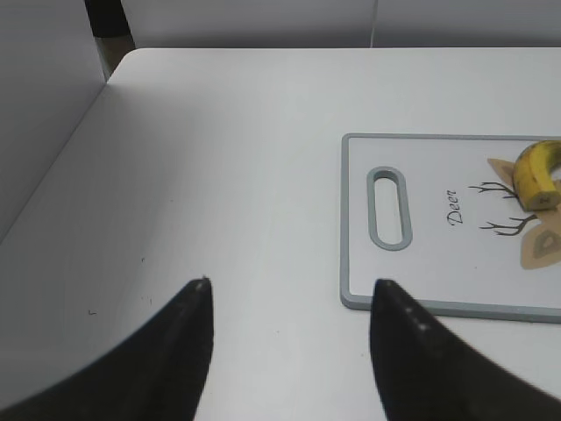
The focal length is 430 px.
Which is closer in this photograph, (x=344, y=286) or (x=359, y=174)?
(x=344, y=286)

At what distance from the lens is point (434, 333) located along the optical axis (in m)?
0.09

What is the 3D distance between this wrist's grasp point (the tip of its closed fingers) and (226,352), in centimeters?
26.2

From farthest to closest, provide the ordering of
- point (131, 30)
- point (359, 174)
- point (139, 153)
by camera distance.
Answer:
point (131, 30)
point (139, 153)
point (359, 174)

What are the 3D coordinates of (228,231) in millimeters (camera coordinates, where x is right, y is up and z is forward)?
(-57, -35, 444)

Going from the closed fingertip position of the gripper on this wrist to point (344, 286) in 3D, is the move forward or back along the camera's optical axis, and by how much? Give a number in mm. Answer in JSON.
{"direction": "forward", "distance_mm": 265}

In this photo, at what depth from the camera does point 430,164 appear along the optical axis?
1.582 ft

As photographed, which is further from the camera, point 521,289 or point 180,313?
point 521,289

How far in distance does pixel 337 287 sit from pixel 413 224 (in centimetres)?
10.3

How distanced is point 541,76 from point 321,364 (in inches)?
19.30

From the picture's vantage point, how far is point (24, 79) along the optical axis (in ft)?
1.56

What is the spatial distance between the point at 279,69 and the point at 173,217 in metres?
0.30

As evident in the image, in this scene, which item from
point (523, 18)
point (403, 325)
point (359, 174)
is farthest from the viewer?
point (523, 18)

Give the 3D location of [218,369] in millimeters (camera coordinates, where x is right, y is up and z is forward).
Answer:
(-52, -140, 350)

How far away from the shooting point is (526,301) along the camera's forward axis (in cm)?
36.7

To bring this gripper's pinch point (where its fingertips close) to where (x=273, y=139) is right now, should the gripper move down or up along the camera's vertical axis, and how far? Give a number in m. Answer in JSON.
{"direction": "up", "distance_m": 0.105}

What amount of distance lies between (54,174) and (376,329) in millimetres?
514

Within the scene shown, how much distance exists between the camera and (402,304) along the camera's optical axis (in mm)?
100

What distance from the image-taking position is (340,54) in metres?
0.66

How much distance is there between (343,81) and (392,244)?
0.948 ft

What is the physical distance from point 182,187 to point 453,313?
1.012 feet

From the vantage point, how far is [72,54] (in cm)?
56.3

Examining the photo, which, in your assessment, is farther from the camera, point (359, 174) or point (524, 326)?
point (359, 174)

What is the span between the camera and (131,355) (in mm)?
80

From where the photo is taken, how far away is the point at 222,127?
0.56 metres

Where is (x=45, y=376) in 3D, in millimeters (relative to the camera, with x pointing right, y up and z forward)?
(-196, -148, 357)

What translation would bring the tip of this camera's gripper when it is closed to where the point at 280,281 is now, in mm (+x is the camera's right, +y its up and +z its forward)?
(-4, -46, 280)
